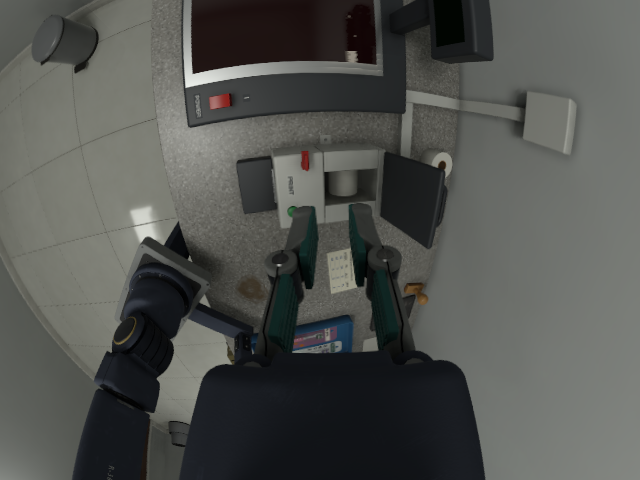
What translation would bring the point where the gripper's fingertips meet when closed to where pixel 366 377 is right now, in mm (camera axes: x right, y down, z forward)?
(3, 34, -87)

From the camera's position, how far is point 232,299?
0.545 m

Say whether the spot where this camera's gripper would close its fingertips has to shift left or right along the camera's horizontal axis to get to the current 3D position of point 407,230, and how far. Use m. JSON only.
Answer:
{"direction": "right", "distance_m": 0.126}

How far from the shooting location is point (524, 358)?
32.8cm

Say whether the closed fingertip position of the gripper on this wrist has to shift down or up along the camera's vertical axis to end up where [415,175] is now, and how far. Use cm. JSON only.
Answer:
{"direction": "up", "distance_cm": 8.6}

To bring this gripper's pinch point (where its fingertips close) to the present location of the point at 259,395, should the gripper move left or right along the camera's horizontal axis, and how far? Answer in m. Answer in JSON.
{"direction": "left", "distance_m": 0.021}

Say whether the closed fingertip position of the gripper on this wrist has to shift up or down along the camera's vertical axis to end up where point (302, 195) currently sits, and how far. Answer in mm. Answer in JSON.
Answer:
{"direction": "up", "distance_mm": 67}

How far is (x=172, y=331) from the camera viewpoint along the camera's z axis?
340 millimetres

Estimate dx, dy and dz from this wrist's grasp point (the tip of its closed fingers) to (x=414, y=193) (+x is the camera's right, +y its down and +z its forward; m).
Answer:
(0.125, -0.063, 0.182)

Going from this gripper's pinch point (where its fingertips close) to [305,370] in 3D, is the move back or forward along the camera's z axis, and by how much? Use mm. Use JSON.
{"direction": "back", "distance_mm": 81}

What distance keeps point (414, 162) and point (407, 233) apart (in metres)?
0.109

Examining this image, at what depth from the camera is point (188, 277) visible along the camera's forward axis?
397mm

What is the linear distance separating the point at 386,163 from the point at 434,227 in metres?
0.128

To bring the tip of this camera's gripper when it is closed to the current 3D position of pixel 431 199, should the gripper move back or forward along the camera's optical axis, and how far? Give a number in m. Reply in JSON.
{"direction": "forward", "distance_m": 0.154}

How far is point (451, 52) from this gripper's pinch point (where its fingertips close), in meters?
0.255

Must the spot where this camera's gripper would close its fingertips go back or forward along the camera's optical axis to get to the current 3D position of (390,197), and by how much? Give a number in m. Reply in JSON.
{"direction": "forward", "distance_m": 0.236}

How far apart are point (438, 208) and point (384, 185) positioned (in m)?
0.114

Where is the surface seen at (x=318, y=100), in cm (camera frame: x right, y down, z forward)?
(-0.2, -21.7, 33.4)

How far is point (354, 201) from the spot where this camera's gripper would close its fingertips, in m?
0.277

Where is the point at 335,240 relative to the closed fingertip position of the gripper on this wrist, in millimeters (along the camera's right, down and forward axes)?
(27, 3, 393)
